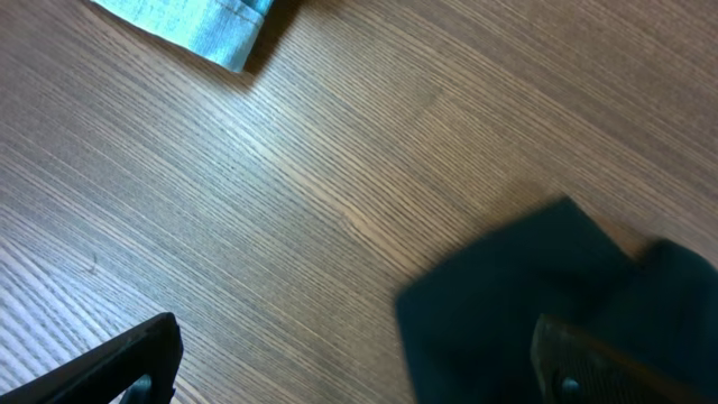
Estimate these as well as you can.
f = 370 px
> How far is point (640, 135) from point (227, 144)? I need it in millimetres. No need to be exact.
246 millimeters
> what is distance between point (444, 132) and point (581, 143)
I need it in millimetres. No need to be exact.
83 millimeters
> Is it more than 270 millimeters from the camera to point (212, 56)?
nope
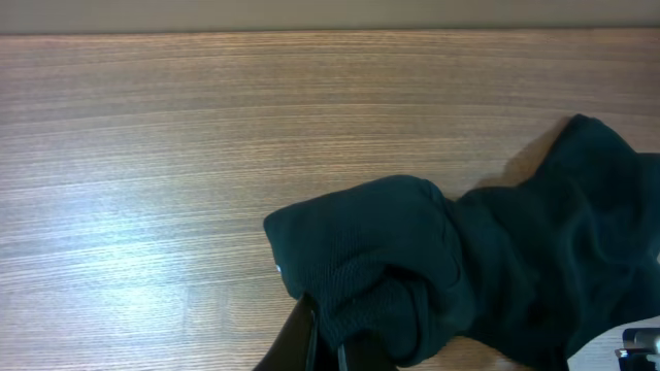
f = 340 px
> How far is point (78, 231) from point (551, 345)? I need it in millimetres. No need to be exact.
457 millimeters
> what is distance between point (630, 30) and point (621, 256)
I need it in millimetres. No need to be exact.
300 millimeters
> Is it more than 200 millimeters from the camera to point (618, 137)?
yep
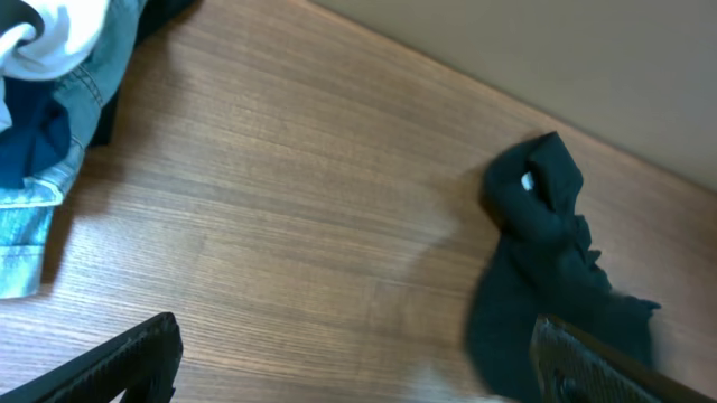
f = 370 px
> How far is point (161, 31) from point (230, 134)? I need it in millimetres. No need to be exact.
116 millimeters
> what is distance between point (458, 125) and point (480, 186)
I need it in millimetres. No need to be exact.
79 millimeters
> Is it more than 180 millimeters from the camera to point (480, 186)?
yep
